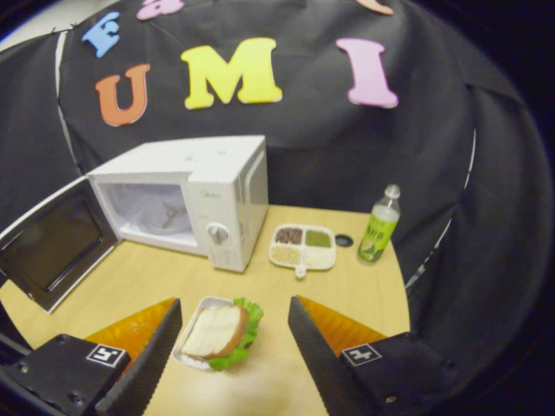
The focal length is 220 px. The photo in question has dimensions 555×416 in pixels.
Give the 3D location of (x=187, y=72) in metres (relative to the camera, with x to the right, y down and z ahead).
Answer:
(-0.267, -0.539, 0.551)

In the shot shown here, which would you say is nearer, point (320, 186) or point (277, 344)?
point (277, 344)

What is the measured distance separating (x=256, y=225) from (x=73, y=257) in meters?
0.520

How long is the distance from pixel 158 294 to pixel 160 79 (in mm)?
795

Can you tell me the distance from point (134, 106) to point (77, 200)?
49.9 centimetres

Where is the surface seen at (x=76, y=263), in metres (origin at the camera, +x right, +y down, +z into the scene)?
(-0.523, 0.167, 0.364)

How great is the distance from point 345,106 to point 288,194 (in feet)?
1.348

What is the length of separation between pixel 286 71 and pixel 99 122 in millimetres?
818

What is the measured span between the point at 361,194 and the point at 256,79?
56.4 cm

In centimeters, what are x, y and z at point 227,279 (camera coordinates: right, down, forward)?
(-10.6, 18.0, 44.4)

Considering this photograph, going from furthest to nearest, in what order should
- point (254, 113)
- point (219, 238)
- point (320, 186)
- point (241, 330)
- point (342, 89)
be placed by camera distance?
point (320, 186)
point (254, 113)
point (342, 89)
point (219, 238)
point (241, 330)

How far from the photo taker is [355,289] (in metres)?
0.422

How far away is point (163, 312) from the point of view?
102mm

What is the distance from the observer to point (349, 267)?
0.484 meters

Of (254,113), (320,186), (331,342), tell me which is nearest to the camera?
(331,342)

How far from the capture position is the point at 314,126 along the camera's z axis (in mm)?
632

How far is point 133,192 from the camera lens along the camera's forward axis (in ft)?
1.974

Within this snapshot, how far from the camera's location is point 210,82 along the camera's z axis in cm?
57.7

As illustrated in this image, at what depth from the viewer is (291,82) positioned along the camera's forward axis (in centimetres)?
56.5

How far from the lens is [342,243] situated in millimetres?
558

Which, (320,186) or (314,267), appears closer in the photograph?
(314,267)

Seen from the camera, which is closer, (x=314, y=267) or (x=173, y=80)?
(x=314, y=267)

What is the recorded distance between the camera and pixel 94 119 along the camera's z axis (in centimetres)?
62.1
